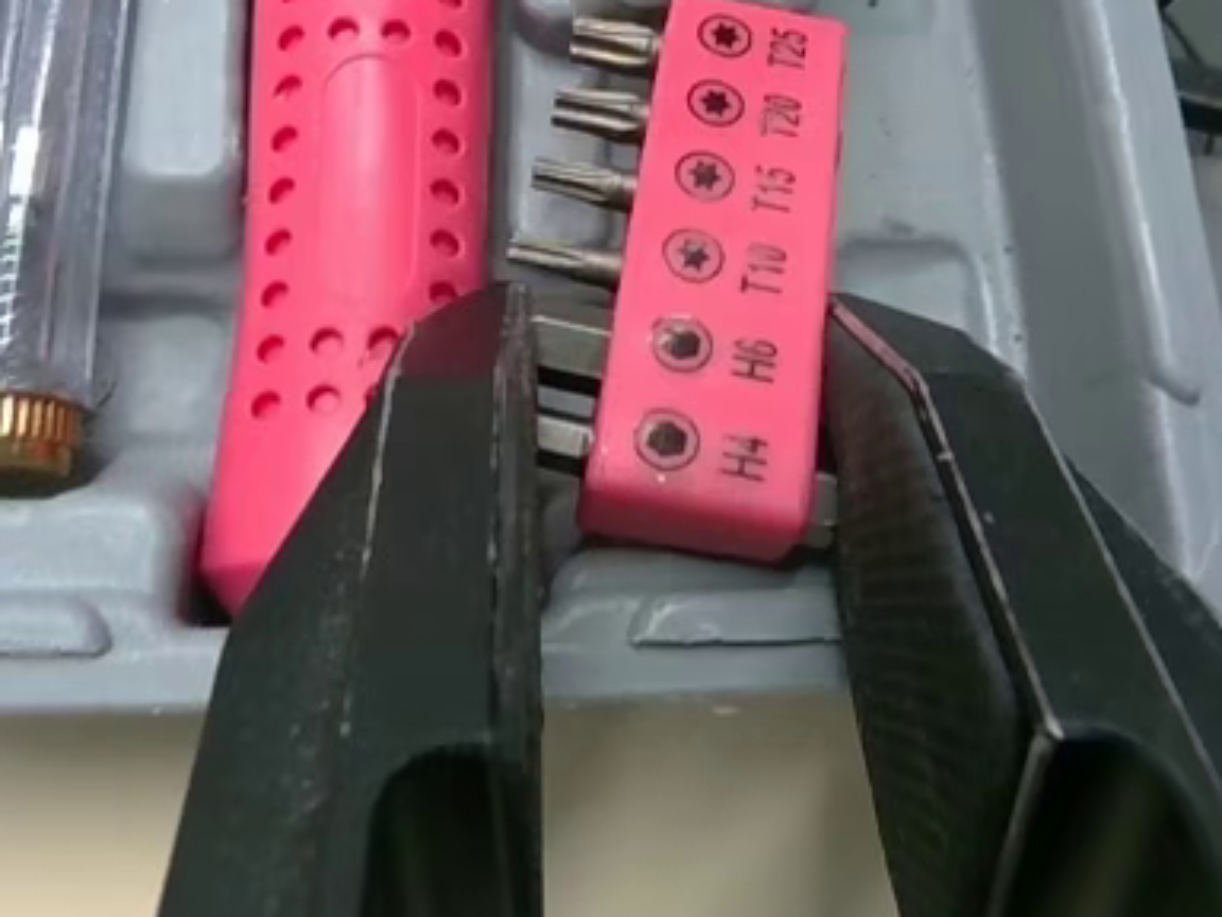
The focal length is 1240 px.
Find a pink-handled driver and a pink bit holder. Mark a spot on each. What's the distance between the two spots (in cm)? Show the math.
Pink-handled driver: pixel (370, 68), depth ≈ 10.2 cm
Pink bit holder: pixel (701, 275), depth ≈ 9.4 cm
Gap across the image ≈ 3.2 cm
Depth gap = 10.2 − 9.4 = 0.8 cm
Total distance = √(gap across the image² + depth gap²) = √(3.2² + 0.8²) = 3.3 cm
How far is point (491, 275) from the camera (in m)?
0.11
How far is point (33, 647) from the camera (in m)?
0.08
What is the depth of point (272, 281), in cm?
9.8
